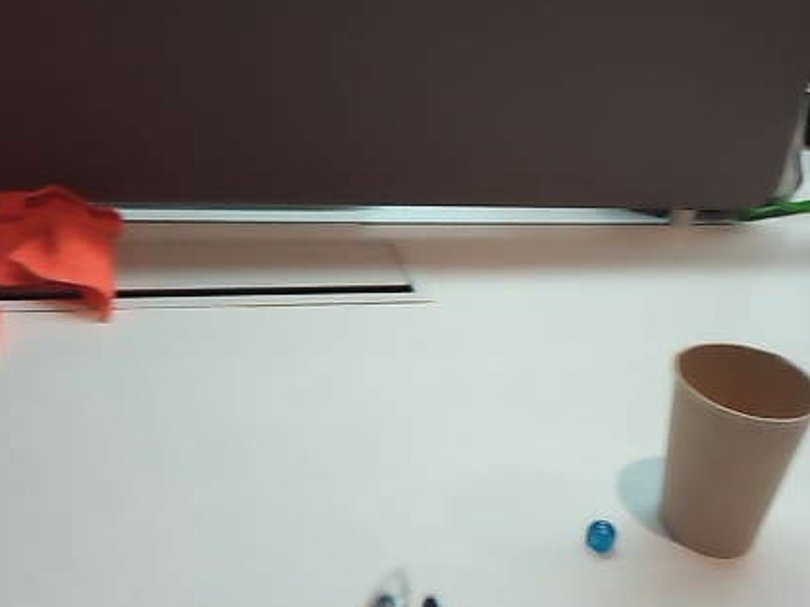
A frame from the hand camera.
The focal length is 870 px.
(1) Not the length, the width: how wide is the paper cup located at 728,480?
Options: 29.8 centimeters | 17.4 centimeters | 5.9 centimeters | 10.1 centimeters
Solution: 5.9 centimeters
